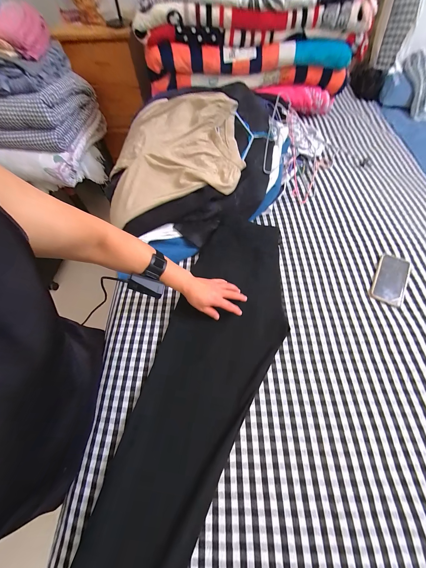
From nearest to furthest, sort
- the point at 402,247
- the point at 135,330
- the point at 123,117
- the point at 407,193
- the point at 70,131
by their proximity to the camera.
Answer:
1. the point at 135,330
2. the point at 402,247
3. the point at 407,193
4. the point at 70,131
5. the point at 123,117

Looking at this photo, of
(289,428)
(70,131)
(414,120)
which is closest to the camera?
(289,428)

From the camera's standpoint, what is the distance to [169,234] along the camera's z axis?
2.205 feet

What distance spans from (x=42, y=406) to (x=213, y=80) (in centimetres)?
124.9

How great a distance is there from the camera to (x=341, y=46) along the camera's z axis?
0.791 meters

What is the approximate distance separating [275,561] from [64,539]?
0.388 meters

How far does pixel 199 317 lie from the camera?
583 mm

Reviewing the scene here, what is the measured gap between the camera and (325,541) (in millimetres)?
362

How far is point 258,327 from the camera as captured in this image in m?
0.562

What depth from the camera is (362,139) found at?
0.886 metres

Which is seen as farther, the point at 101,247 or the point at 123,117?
the point at 123,117

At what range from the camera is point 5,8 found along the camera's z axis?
0.771 metres

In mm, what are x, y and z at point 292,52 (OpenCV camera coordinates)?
(320, -939, 833)

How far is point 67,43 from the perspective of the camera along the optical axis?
1.168 meters

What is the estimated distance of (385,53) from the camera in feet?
3.334

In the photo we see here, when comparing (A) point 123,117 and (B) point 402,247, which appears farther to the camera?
(A) point 123,117

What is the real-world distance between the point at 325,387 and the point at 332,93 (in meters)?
1.339

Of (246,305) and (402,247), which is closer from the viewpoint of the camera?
(246,305)

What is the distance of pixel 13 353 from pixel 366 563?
616 millimetres

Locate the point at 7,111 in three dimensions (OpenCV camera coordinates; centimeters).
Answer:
(-91.7, -76.9, 91.8)

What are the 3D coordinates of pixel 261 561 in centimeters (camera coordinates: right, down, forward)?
(8.3, 47.4, 35.2)

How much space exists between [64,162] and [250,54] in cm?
103.0

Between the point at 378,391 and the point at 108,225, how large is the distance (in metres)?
0.679
